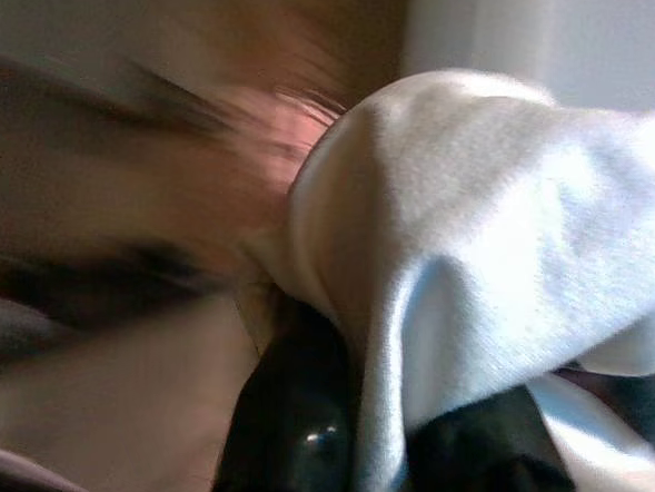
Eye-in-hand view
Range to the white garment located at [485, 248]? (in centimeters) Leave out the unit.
5.4

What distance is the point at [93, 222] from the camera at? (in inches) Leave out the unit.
31.9

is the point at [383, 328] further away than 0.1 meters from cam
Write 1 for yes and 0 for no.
0

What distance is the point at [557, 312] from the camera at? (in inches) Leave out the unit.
2.2

